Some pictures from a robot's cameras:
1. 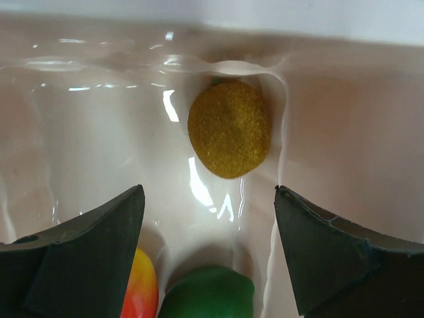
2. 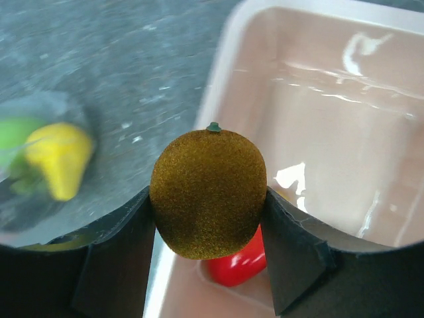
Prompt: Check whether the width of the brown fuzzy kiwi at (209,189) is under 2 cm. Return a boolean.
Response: False

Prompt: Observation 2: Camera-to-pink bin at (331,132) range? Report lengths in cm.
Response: 29.2

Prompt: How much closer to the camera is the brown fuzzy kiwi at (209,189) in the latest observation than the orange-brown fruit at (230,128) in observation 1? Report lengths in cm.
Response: 5.4

